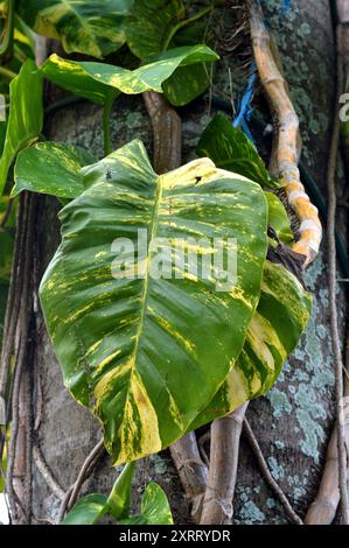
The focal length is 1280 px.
- Before the grasp: does the large variegated leaf near column 148, row 311 fit within a 10 cm grip aperture? Return a boolean.
- false
- Estimate the camera's range to the smaller green leaf near column 121, row 77.
- approx. 203 cm
- What's the distance from my viewpoint to the large variegated leaf near column 148, row 311?
- approx. 172 cm
